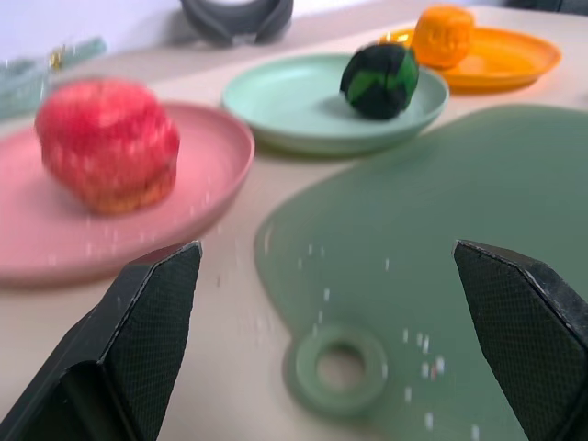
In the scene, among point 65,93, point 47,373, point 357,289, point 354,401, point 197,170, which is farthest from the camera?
point 197,170

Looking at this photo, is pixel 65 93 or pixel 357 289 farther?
pixel 65 93

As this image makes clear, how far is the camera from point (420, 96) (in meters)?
0.326

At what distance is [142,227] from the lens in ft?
0.680

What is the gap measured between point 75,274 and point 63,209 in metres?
0.067

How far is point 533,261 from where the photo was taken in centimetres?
7.6

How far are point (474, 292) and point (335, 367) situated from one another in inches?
2.64

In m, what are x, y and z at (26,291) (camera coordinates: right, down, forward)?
(-0.131, 0.035, 0.177)

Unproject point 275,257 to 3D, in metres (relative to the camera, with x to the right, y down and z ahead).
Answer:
(-0.009, 0.019, 0.187)

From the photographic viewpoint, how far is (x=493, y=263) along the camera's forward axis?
8.2 centimetres

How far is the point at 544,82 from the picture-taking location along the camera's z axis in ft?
1.213

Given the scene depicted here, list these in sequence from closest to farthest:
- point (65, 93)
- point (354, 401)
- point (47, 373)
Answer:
point (47, 373), point (354, 401), point (65, 93)

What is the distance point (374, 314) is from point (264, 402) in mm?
58

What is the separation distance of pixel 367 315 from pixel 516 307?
86 millimetres

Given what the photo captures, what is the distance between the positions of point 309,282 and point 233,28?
54.1 cm

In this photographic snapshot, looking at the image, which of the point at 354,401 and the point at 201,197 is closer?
the point at 354,401

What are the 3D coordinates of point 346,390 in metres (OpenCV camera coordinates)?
(0.019, 0.061, 0.130)

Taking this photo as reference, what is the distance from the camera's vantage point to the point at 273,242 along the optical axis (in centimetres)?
19.6

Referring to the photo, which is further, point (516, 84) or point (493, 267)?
point (516, 84)

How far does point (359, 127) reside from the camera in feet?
0.970

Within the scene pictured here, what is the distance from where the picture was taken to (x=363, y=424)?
0.121 meters

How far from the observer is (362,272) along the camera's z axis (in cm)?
17.6

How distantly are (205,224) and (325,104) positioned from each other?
188 millimetres
